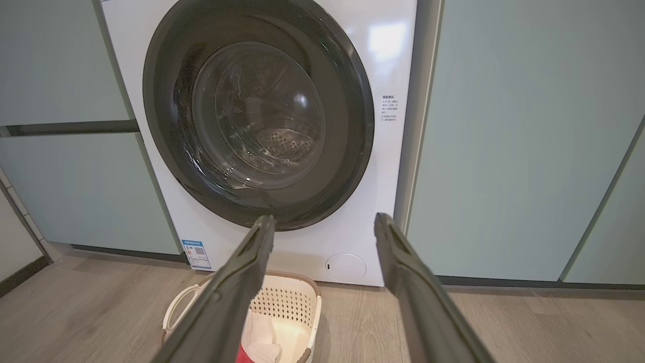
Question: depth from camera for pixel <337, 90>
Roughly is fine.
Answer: 440 millimeters

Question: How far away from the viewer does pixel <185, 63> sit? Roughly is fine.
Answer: 467 millimeters

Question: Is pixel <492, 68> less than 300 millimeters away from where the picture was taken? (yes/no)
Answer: no

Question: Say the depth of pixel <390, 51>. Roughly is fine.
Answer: 422 millimeters

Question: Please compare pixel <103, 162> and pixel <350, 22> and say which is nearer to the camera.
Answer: pixel <350, 22>

